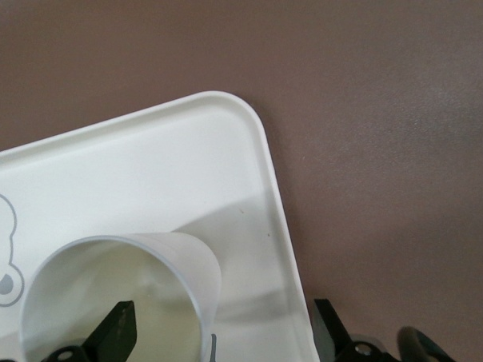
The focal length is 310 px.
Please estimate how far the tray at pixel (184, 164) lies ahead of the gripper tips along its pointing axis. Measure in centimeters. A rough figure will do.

4 cm

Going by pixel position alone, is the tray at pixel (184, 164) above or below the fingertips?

above

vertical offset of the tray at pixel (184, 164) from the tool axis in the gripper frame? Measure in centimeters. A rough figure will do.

7 cm up

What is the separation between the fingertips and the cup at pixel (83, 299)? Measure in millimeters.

73 mm

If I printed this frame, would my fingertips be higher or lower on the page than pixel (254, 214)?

lower

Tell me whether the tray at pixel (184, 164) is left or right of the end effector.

left

